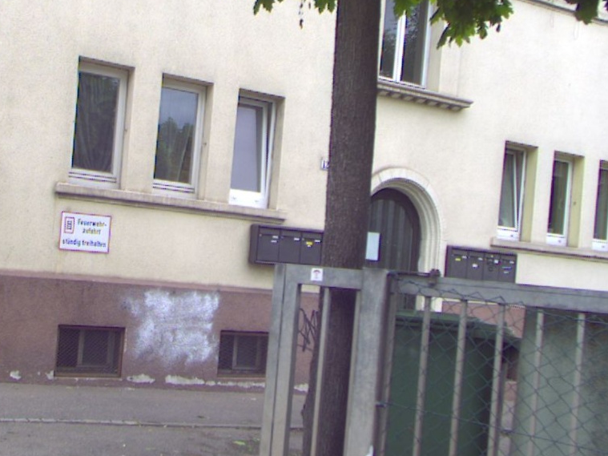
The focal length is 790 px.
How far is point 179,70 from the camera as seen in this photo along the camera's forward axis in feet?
25.0

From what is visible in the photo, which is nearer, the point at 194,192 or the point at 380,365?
the point at 380,365

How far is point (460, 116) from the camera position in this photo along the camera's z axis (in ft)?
31.9

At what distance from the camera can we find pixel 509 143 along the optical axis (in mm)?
10289

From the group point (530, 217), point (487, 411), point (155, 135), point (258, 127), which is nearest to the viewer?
point (487, 411)

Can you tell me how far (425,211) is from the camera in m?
9.51

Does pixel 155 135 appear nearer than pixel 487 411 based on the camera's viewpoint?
No

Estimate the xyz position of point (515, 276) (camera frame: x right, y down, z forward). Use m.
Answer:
(2.48, 0.56, 10.06)

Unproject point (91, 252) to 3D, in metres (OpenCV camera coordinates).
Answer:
(-1.99, 0.22, 7.17)

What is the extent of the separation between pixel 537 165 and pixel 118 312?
5824 mm

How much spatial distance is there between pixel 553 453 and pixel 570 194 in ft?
14.3

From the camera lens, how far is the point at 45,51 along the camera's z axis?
6.90 m

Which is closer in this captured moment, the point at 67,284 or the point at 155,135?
the point at 67,284

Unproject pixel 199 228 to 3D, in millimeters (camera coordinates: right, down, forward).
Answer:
(-1054, 3, 7793)

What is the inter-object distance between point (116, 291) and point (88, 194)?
3.00ft

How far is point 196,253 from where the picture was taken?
7.79 meters

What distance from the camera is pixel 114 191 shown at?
7.44m

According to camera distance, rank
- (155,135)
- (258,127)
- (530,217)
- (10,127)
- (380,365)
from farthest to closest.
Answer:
1. (530,217)
2. (258,127)
3. (155,135)
4. (10,127)
5. (380,365)

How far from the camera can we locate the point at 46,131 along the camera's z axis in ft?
22.7

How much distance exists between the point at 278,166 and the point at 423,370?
5.19 metres

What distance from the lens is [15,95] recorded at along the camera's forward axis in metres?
6.73

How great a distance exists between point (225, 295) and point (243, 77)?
6.97 ft

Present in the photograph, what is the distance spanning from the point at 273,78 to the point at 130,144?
1747 millimetres
